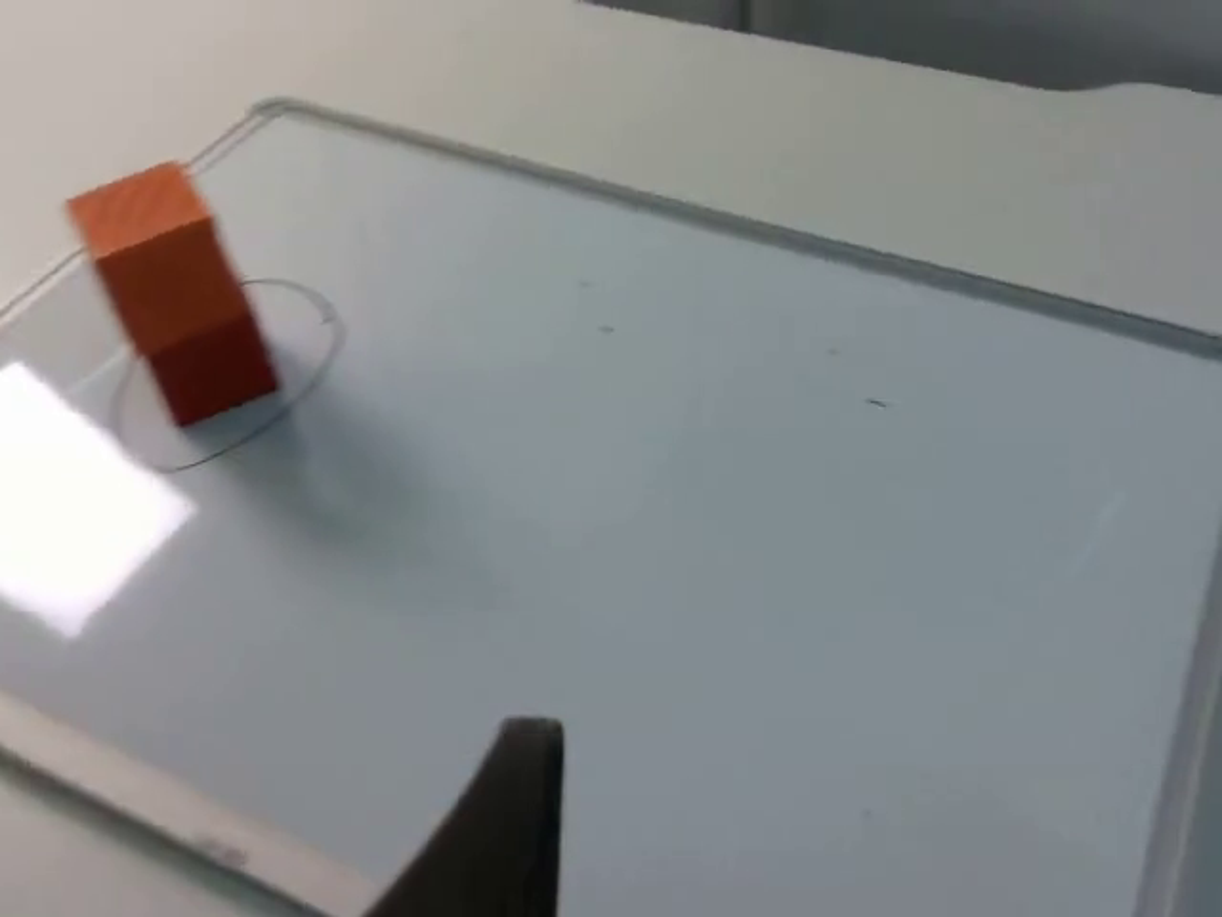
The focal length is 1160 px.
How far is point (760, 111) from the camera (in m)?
0.70
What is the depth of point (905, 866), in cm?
38.3
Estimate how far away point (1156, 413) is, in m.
0.51
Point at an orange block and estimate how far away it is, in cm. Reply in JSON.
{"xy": [146, 228], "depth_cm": 46.8}
